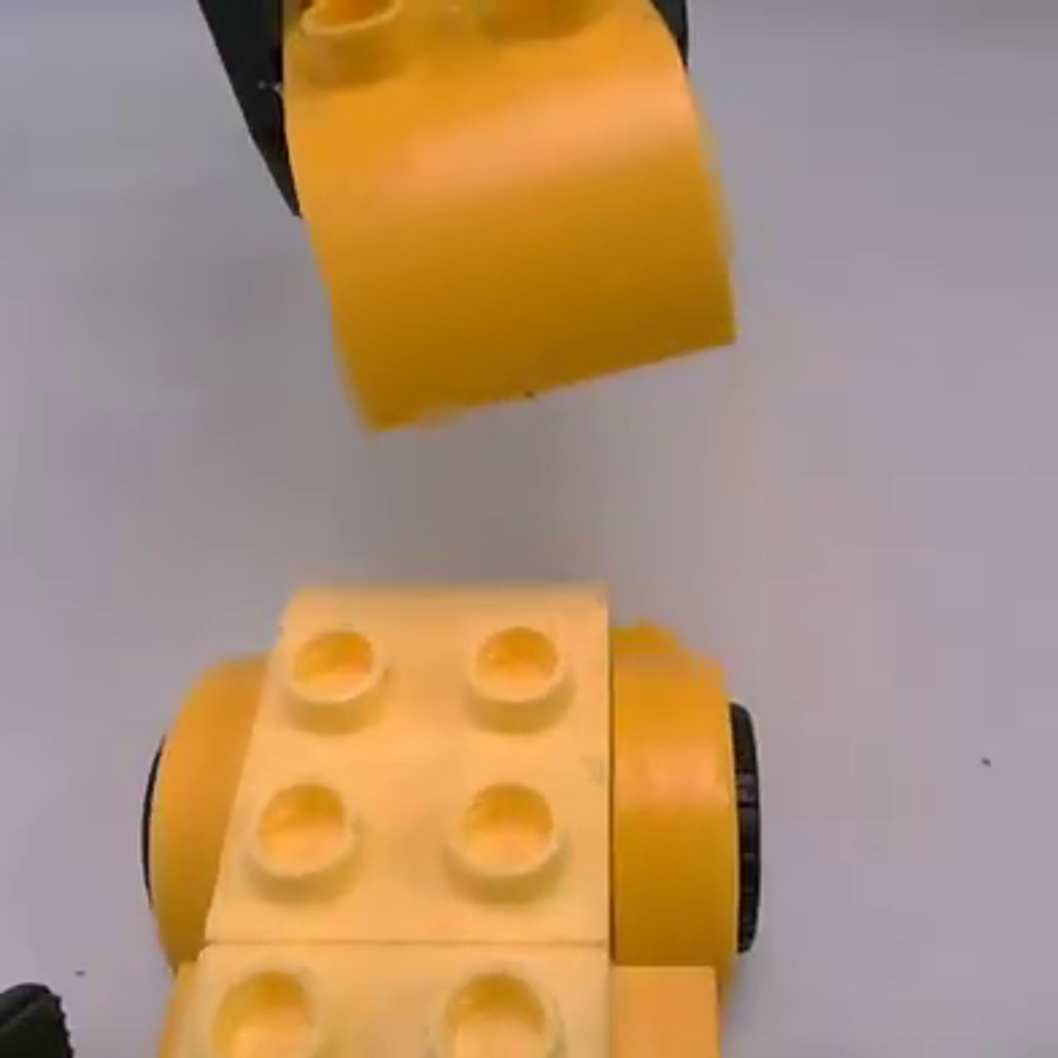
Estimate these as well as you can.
camera depth of the light yellow block at (425, 781) ... 3.6 inches
the light yellow block at (425, 781) width estimate ... 1.2 inches
